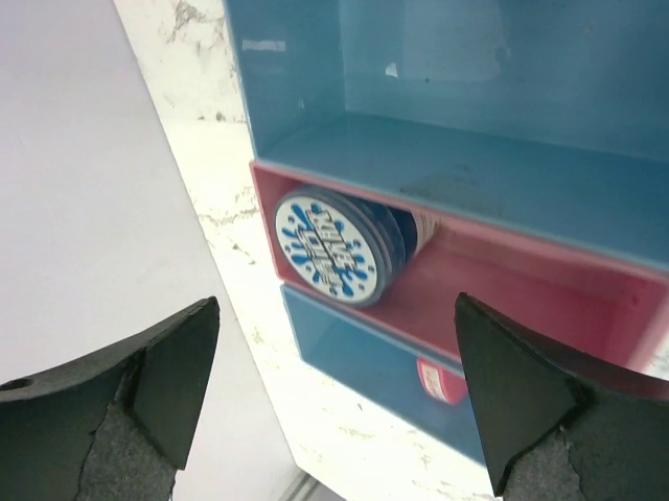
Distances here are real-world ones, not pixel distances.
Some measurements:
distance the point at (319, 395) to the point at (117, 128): 33.7 centimetres
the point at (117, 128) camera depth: 33.2 centimetres
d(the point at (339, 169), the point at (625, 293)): 14.5 centimetres
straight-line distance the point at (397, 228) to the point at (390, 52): 8.7 centimetres
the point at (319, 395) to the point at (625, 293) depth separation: 28.0 centimetres
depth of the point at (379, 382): 26.5 centimetres
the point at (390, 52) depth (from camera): 19.5 centimetres
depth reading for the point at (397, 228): 17.7 centimetres
